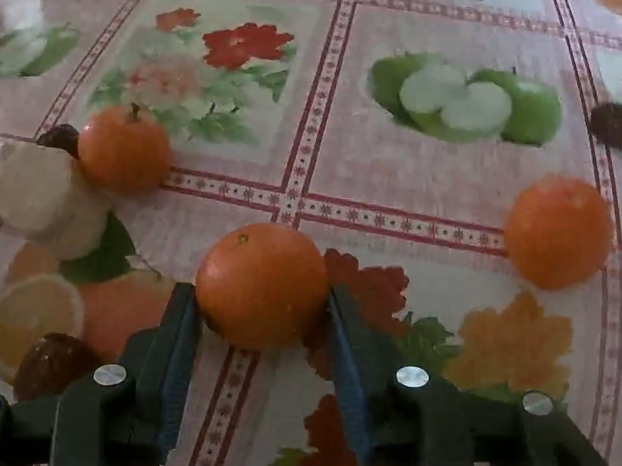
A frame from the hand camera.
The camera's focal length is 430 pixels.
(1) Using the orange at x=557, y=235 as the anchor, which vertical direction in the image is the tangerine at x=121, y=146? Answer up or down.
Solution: Up
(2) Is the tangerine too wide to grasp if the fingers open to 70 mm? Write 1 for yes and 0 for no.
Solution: 0
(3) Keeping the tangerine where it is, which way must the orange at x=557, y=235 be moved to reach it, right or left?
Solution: Left
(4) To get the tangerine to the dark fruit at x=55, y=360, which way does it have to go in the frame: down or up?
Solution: Down
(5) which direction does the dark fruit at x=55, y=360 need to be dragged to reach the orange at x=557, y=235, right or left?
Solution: Right
